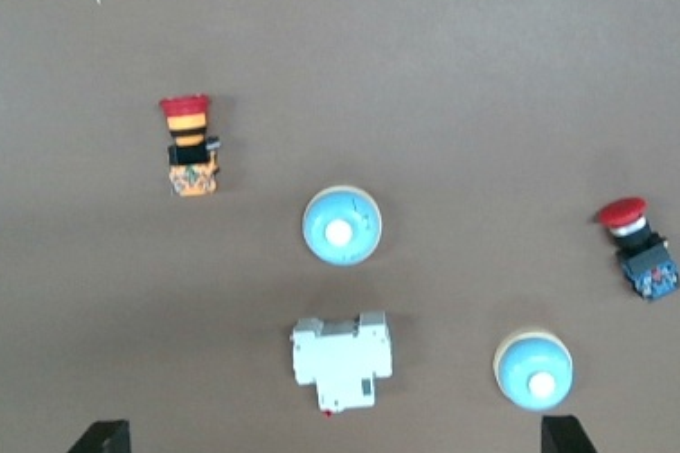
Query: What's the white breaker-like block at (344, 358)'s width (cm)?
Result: 7.7 centimetres
